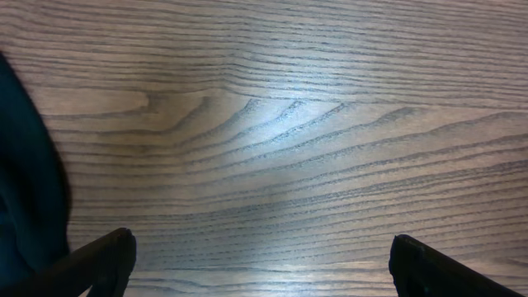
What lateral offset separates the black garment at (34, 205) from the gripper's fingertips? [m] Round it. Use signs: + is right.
-0.13
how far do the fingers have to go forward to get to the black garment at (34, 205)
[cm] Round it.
5
